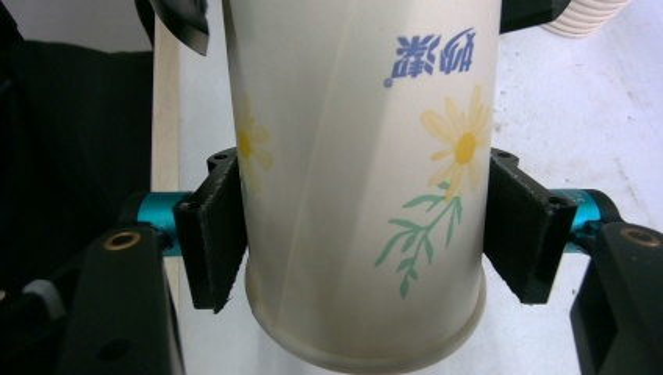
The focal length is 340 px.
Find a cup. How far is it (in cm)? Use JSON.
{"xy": [361, 75], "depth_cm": 6.3}
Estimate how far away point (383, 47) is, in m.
0.061
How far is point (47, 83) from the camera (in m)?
0.274
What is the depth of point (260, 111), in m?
0.071
